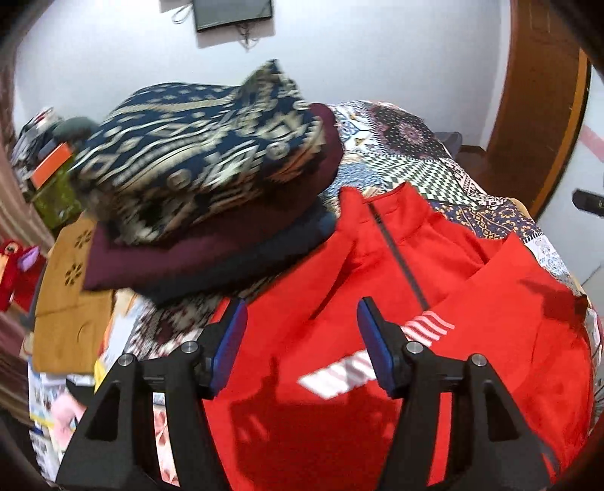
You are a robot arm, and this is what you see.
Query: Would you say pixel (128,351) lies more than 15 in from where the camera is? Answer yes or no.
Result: No
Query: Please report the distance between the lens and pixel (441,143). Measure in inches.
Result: 23.1 in
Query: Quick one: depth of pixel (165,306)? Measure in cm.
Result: 24.9 cm
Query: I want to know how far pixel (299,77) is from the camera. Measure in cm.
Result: 106.8 cm
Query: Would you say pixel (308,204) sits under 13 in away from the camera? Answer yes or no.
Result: Yes
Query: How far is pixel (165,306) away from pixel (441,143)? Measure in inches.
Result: 31.7 in
